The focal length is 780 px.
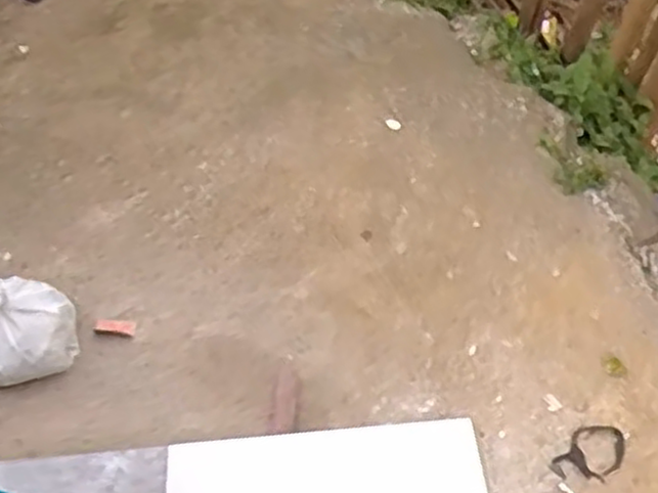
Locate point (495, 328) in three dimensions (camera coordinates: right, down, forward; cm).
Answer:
(25.4, 12.6, 120.2)

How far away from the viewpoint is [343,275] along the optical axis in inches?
50.28

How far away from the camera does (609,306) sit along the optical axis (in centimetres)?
121.6

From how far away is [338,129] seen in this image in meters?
1.498

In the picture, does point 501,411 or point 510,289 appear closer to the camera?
point 501,411

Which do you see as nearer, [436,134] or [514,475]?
[514,475]

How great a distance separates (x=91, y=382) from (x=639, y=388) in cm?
82.1

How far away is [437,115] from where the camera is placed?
153.0 centimetres

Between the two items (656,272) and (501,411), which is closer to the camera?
(501,411)

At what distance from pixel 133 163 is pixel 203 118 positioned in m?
0.170

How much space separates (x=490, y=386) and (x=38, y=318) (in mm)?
707

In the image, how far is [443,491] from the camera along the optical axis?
0.983 metres

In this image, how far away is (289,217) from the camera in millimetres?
1390

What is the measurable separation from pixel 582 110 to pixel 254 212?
2.241 ft

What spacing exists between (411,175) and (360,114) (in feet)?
0.630

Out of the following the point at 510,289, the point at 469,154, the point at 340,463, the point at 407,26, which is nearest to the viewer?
the point at 340,463

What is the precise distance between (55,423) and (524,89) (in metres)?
1.063

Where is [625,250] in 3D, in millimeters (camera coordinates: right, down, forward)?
(482, 6, 1285)

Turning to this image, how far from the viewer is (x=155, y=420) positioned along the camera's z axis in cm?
115.6

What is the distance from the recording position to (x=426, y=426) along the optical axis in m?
1.036

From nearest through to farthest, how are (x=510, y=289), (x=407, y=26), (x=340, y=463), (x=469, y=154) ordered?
(x=340, y=463)
(x=510, y=289)
(x=469, y=154)
(x=407, y=26)

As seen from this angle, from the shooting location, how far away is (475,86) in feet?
5.110

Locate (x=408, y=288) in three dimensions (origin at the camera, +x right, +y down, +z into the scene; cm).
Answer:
(12.6, 6.7, 124.3)
